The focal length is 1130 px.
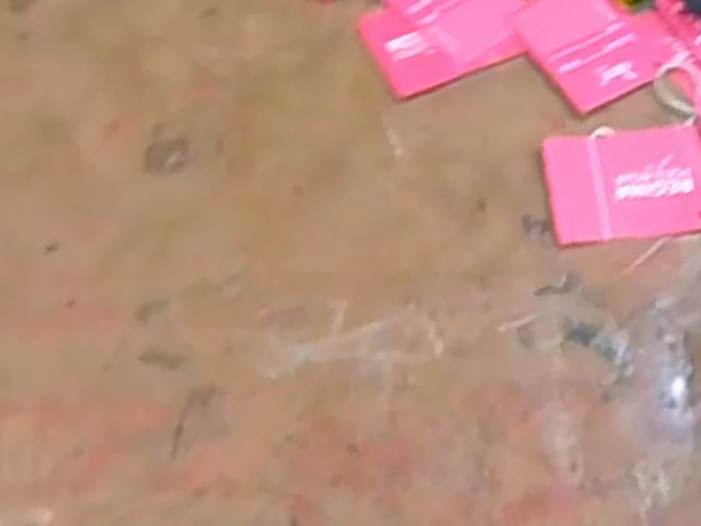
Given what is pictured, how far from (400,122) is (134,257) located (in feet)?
0.45

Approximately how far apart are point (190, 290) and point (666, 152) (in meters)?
0.23

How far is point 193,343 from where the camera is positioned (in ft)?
1.66

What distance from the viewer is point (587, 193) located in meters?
0.51

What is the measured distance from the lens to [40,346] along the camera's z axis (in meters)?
0.52

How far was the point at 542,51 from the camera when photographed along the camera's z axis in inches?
21.91

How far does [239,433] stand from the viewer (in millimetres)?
482

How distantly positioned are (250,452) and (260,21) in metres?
0.23

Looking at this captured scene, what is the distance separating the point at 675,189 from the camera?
507 mm

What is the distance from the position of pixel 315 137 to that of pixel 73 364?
0.15 meters

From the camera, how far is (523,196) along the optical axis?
20.69 inches

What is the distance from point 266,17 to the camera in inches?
23.16

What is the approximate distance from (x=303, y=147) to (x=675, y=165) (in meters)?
0.17

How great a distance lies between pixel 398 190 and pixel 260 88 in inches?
3.53

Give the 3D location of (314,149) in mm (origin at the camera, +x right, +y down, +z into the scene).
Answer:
(-16, -53, 545)

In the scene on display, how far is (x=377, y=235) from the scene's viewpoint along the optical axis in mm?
520

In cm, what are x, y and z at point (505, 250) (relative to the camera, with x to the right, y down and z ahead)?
(7.0, -0.6, 50.7)

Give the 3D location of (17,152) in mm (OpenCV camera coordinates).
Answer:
(-155, -51, 567)
